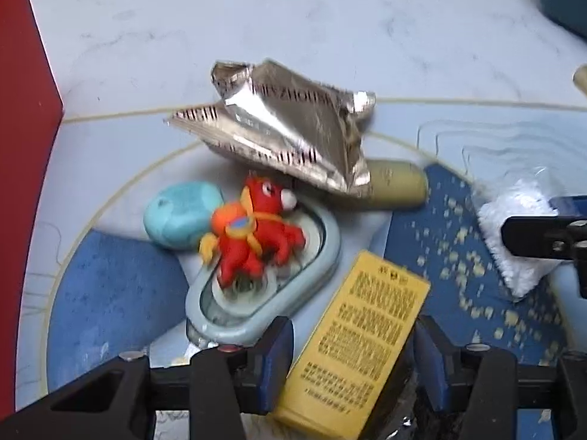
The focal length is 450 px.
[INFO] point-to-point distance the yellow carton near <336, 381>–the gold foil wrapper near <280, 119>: 5 inches.
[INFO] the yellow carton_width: 1 inch.
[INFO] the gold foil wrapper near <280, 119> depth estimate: 8 inches.
